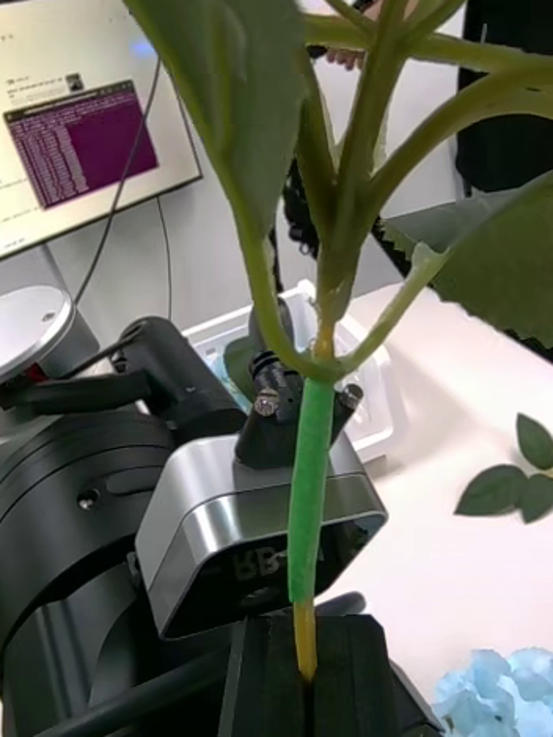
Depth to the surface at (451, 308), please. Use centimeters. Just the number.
91.1
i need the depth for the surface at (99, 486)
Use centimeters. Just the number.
19.8
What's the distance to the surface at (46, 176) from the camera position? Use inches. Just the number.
67.3
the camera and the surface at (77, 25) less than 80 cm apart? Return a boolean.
false
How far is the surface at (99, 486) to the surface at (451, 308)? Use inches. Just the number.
31.1
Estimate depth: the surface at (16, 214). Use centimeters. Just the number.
169.0
